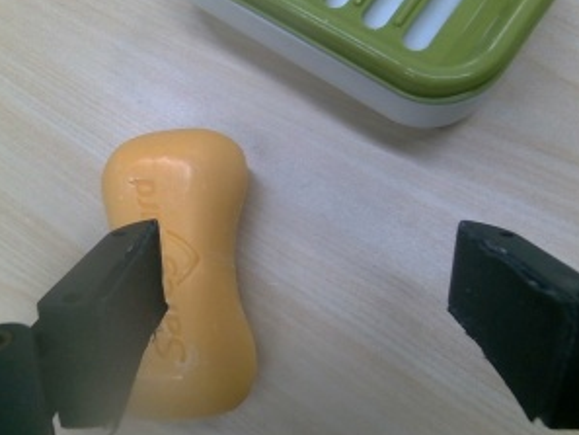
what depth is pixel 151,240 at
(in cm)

I'd estimate 8.8 cm.

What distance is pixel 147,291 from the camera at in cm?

It's about 8.6 cm away.

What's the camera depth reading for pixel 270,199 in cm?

The depth is 15.7 cm.

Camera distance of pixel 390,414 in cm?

Its depth is about 13.8 cm.

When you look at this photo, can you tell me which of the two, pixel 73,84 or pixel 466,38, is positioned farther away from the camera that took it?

Pixel 73,84 is the more distant one.

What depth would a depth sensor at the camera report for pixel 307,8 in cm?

Roughly 13.1 cm from the viewpoint.

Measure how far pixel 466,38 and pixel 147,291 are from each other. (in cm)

About 13.4 cm apart.

